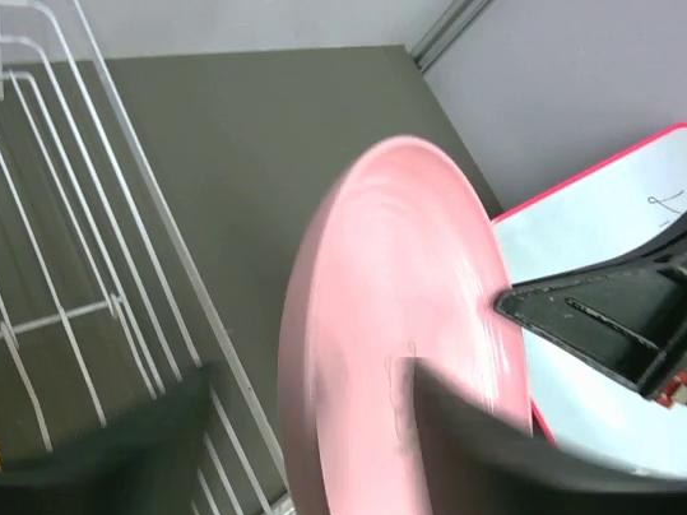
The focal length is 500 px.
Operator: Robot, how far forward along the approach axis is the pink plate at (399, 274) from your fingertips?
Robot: About 8.1 centimetres
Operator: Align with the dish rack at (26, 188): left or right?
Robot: Left
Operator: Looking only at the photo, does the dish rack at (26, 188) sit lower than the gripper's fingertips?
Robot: No
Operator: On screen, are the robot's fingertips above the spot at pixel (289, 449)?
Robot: Yes
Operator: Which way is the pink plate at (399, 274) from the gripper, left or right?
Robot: Right
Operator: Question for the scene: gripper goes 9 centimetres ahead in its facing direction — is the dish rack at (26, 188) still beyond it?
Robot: Yes
